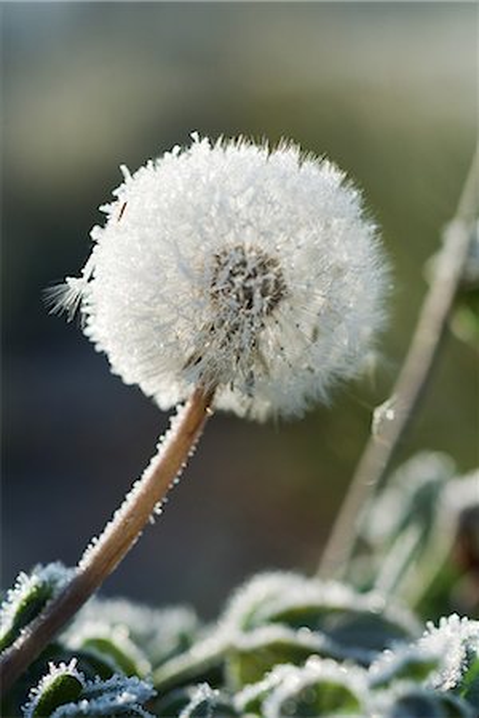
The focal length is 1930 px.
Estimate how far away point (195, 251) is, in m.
0.206
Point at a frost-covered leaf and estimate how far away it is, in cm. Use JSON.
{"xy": [305, 624], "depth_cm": 25.1}
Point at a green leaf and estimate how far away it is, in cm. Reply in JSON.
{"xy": [345, 626], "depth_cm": 24.9}
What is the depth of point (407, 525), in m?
0.327
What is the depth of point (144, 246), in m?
0.206
